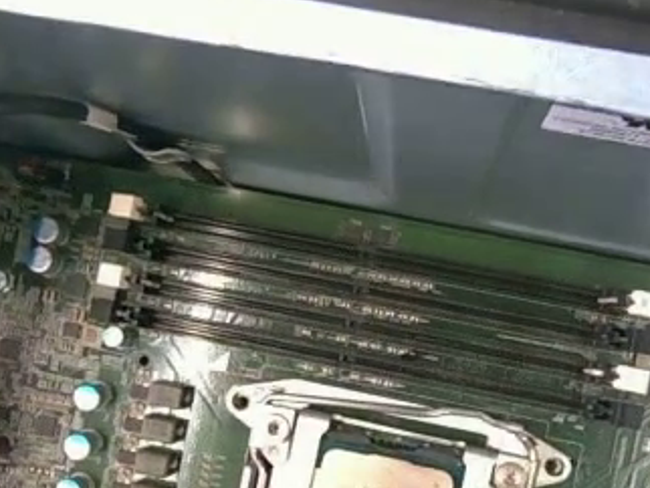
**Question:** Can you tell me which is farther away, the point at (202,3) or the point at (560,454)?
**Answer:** the point at (560,454)

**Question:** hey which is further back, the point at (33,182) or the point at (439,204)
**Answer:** the point at (33,182)

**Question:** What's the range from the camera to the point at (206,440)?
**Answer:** about 23.7 centimetres

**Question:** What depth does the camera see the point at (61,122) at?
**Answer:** about 21.4 centimetres

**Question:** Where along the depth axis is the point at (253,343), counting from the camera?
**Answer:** about 23.8 centimetres

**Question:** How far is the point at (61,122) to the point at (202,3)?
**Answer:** about 13.1 centimetres

